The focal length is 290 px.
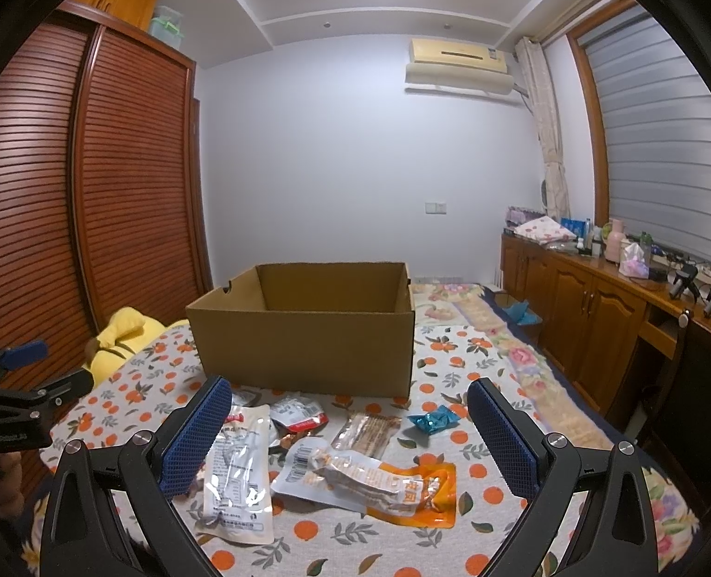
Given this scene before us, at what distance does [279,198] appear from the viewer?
6.907 ft

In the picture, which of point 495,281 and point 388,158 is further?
point 495,281

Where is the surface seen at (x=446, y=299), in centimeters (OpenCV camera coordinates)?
(45.7, 5.4, 138.8)

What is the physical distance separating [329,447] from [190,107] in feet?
5.141

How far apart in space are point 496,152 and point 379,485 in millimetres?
2393

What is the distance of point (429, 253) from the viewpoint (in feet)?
7.231

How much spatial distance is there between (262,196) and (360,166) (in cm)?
80.4

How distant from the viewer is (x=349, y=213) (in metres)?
2.131

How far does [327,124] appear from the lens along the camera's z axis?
1913 millimetres

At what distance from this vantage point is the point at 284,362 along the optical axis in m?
0.343

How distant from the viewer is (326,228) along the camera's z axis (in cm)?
216.9

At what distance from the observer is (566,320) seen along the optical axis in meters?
1.263

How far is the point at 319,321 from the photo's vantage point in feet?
1.033

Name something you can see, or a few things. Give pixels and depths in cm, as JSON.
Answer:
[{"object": "orange pouch", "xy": [403, 491], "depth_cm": 18.9}]

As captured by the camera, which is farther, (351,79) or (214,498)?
(351,79)

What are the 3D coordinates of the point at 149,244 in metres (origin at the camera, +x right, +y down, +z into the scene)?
(-0.826, -0.183, 0.921)

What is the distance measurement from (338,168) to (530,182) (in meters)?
1.586

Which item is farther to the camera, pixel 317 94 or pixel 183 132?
pixel 317 94
